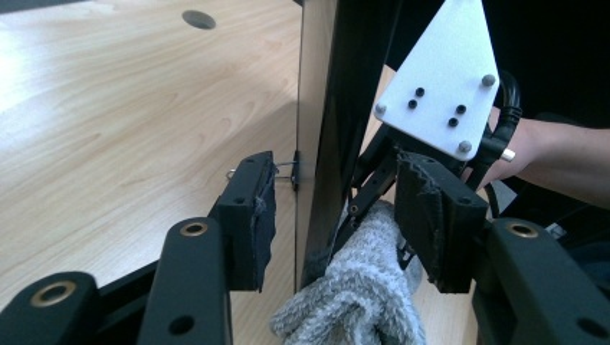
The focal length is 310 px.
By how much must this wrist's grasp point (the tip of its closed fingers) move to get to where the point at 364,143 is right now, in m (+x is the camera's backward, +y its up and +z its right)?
(-0.321, 0.043, 0.073)

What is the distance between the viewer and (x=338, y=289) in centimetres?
15.3

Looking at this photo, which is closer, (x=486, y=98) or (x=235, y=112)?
(x=486, y=98)

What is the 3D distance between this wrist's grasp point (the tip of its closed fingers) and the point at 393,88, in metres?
0.080

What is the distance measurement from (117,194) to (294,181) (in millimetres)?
162

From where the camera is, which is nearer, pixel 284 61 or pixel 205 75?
pixel 205 75

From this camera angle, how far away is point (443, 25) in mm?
158

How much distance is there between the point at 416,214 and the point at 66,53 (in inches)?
15.70

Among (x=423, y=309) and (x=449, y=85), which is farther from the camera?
(x=423, y=309)

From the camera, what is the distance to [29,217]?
0.227 meters

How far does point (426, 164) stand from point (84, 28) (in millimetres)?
434

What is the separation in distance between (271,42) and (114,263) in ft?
1.310

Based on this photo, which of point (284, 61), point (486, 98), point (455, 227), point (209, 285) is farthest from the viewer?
point (284, 61)

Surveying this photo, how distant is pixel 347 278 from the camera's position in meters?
0.153

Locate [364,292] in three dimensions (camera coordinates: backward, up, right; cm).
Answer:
(-15.1, -5.8, 2.9)

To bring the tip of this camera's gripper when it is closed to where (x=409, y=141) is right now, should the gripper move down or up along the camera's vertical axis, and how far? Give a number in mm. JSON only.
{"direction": "up", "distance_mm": 22}

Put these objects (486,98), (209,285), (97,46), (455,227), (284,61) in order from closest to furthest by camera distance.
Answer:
1. (209,285)
2. (455,227)
3. (486,98)
4. (97,46)
5. (284,61)

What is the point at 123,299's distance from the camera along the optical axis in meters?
0.066

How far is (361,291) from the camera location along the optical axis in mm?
151

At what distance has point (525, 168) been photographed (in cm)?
27.8

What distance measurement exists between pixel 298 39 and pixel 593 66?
0.521 meters

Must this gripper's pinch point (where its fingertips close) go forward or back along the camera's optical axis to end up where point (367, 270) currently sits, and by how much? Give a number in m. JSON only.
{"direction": "forward", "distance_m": 0.041}

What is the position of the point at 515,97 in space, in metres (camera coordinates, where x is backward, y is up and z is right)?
(-0.163, 0.040, 0.111)

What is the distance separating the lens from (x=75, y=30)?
35.6 centimetres

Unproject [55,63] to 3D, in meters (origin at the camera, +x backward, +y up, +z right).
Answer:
(-0.318, 0.111, -0.256)

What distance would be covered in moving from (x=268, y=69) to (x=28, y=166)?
0.994 ft

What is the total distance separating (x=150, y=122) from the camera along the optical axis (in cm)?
31.8
